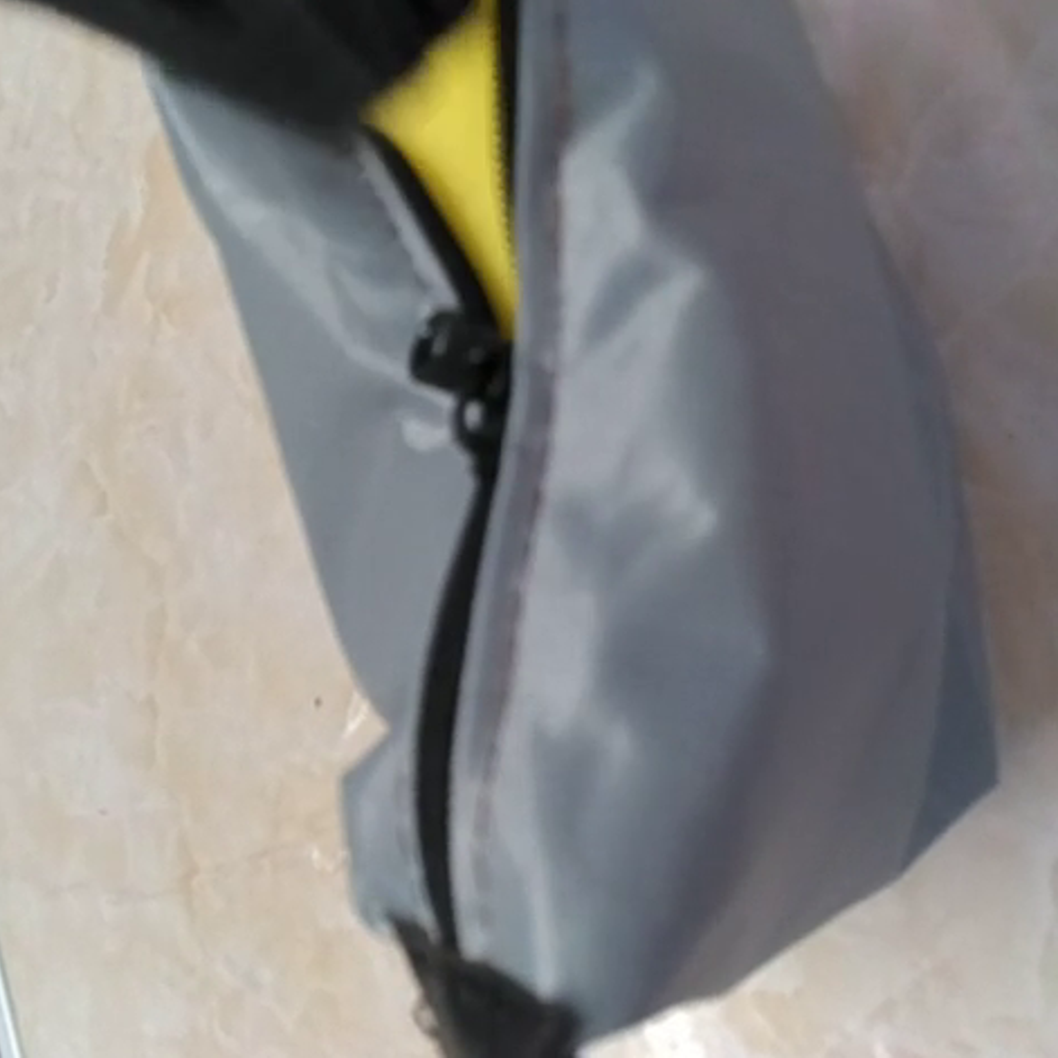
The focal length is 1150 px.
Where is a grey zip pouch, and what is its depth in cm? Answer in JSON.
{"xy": [643, 551], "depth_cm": 8.7}
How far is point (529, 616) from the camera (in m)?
0.09
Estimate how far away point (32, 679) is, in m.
0.30
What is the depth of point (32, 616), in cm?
30.5
